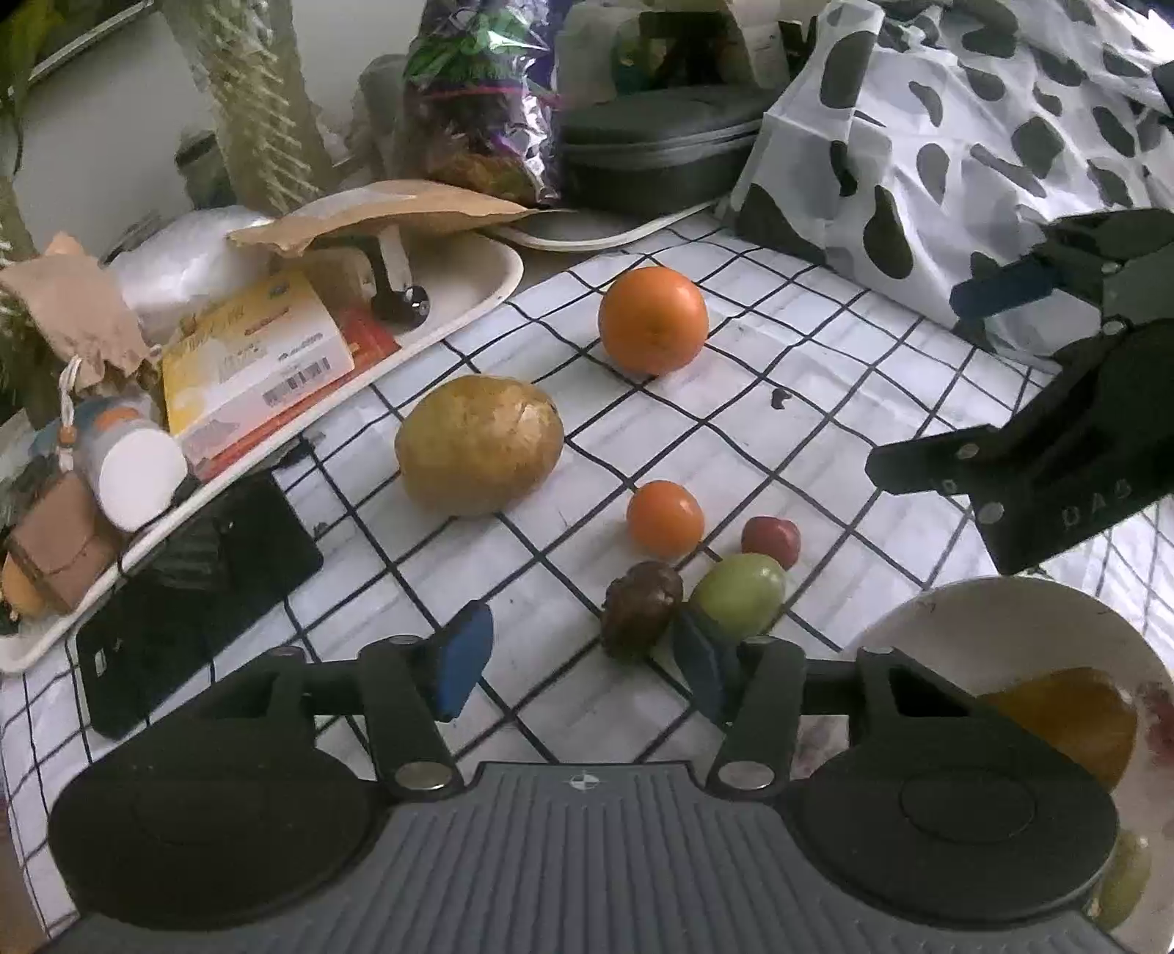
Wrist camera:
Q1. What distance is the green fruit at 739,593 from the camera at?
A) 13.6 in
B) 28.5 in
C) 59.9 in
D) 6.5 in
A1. D

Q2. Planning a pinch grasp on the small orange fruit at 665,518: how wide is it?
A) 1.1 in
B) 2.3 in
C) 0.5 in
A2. A

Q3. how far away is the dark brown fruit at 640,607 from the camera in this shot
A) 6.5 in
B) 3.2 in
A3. A

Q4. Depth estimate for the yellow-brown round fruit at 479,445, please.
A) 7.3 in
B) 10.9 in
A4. A

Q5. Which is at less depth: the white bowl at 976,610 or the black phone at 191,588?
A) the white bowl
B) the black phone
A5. A

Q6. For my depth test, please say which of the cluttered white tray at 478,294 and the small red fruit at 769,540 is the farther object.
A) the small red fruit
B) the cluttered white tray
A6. B

